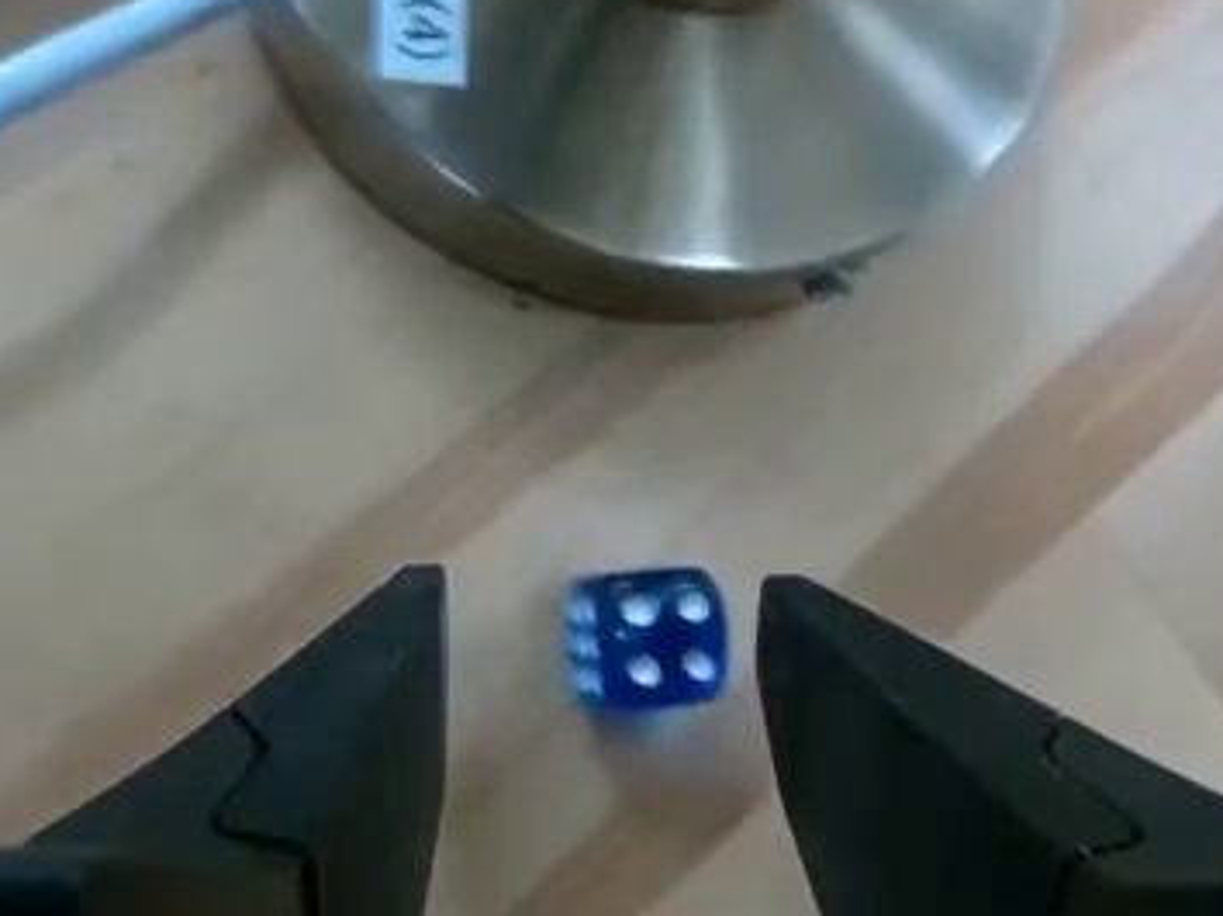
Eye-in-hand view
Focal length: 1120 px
true width of the blue die near (647, 648) (mm)	17
measured distance the blue die near (647, 648) to the stand near (651, 22) (mm)	65
camera range to the blue die near (647, 648) (mm)	113
the stand near (651, 22) z distance from camera (mm)	118
